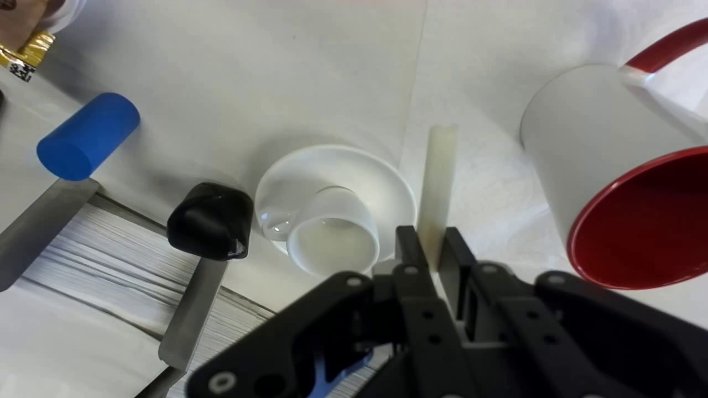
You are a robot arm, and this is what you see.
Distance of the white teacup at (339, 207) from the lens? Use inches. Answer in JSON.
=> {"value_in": 10.3}
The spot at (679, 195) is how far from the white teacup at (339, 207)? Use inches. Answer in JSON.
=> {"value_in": 7.3}
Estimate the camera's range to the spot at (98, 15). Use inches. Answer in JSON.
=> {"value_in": 9.6}
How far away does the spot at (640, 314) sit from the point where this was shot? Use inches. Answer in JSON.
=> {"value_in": 4.1}
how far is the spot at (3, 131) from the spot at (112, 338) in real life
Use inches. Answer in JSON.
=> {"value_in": 6.8}
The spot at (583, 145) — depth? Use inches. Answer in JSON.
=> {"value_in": 7.7}
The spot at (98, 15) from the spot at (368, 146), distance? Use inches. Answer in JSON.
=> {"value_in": 7.3}
